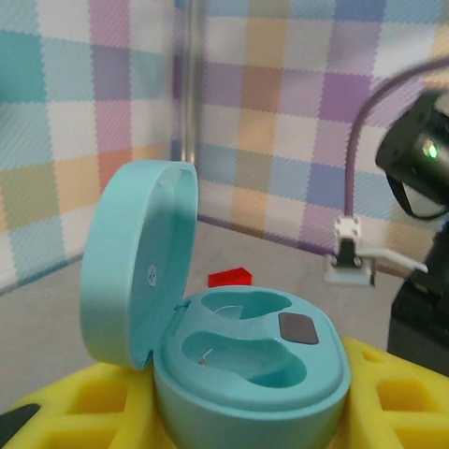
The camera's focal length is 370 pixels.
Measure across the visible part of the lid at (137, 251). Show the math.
True span ~ 3.7 cm
Endpoints: (118, 364), (154, 160)
Span in pixels = sqrt((154 - 118)**2 + (364 - 160)**2) = 207 px
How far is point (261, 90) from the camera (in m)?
0.77
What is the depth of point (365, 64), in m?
0.67
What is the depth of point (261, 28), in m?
0.73
